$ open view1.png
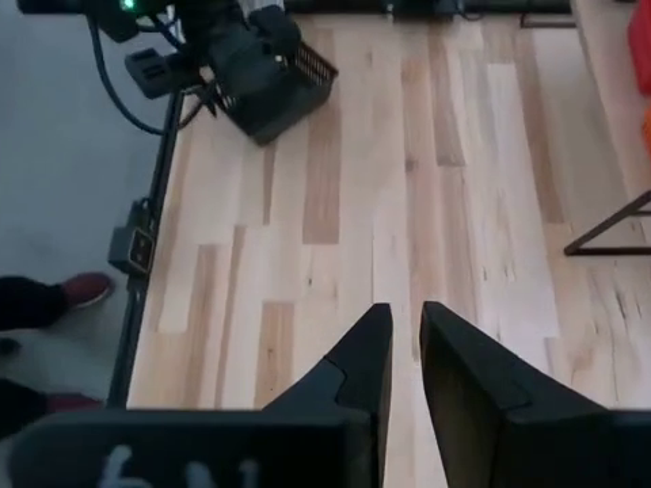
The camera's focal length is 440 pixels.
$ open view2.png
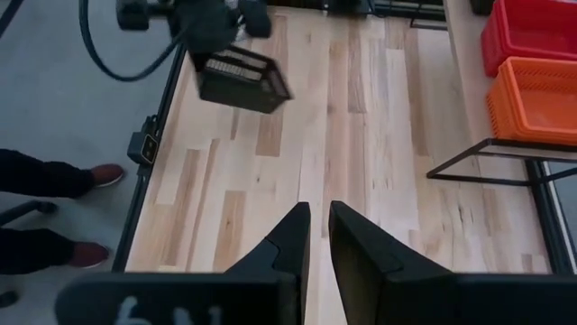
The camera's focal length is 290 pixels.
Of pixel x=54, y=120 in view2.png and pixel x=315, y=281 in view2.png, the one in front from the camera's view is pixel x=315, y=281 in view2.png.
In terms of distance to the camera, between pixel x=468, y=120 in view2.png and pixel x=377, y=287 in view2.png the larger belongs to pixel x=468, y=120 in view2.png.
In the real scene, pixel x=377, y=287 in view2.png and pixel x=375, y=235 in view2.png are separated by two centimetres, point to point.
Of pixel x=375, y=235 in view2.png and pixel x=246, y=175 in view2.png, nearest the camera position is pixel x=375, y=235 in view2.png.
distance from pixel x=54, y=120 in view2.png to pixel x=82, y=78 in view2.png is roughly twenty-eight centimetres
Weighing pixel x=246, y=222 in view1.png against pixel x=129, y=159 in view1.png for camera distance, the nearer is pixel x=246, y=222 in view1.png.
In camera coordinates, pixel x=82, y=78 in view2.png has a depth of one hundred sixty-four centimetres.
